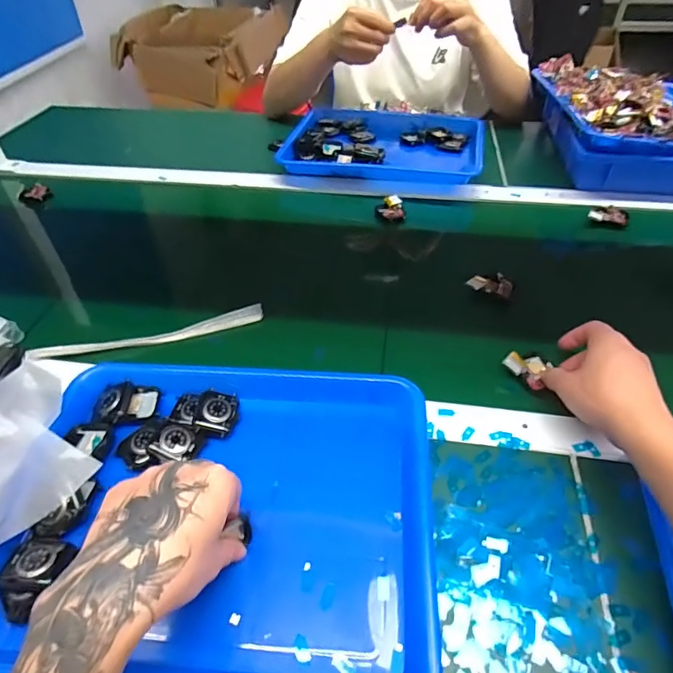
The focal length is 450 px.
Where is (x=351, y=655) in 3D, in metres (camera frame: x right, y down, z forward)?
(0.010, 0.210, 0.299)

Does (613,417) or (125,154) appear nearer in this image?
(613,417)

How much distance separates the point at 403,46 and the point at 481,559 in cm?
93.4

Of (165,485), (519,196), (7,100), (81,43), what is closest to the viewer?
(165,485)

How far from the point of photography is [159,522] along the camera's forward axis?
0.833ft

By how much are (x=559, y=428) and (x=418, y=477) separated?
153 millimetres

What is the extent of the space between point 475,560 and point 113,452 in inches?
12.20

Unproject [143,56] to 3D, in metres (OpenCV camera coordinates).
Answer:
(-0.714, -1.037, 1.685)

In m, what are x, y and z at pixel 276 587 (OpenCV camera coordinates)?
(-0.043, 0.182, 0.329)

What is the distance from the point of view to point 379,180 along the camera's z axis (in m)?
0.729

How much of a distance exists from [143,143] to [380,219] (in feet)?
1.929

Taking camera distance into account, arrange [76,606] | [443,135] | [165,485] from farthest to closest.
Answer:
[443,135] → [165,485] → [76,606]

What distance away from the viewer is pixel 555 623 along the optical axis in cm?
31.3

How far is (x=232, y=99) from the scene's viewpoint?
1.741 metres

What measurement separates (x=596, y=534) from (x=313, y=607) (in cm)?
22.2

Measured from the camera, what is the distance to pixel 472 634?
308 mm

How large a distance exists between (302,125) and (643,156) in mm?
548

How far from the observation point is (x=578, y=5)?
1.444 metres

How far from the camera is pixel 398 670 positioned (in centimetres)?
29.3

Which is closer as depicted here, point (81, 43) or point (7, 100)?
point (7, 100)

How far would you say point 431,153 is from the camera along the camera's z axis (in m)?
0.783

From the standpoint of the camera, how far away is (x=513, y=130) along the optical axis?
0.890 m

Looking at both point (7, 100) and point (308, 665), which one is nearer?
point (308, 665)
